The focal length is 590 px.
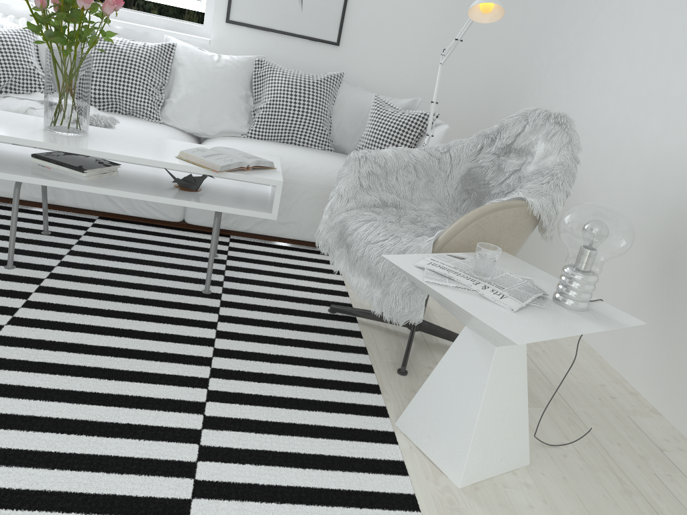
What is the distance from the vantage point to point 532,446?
185 centimetres

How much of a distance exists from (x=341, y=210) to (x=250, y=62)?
160 cm

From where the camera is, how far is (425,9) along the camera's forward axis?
3.82 m

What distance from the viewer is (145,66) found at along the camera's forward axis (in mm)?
3253

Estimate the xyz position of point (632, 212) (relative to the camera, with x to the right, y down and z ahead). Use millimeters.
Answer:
(1234, -193, 2542)

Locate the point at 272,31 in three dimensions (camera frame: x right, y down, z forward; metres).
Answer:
(-0.44, -1.42, 3.73)

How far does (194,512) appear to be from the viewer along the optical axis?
134cm

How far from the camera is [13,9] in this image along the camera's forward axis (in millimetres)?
3517

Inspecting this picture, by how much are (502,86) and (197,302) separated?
2725 mm

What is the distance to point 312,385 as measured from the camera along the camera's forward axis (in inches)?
75.8

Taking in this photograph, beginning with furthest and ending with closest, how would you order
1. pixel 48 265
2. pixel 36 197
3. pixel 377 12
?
pixel 377 12 > pixel 36 197 > pixel 48 265

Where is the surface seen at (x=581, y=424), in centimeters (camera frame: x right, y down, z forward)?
(81, 57, 204)

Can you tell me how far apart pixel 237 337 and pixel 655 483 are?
55.8 inches

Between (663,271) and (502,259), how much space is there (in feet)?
2.87

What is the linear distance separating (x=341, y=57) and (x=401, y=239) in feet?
7.29

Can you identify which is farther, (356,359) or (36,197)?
(36,197)

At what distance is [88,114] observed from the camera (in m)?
2.35

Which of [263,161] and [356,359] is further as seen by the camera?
[263,161]

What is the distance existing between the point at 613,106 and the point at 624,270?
31.5 inches

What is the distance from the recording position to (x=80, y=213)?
2950 millimetres

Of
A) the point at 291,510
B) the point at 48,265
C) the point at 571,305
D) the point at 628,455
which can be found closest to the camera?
the point at 291,510

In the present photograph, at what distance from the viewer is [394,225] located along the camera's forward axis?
6.92 ft
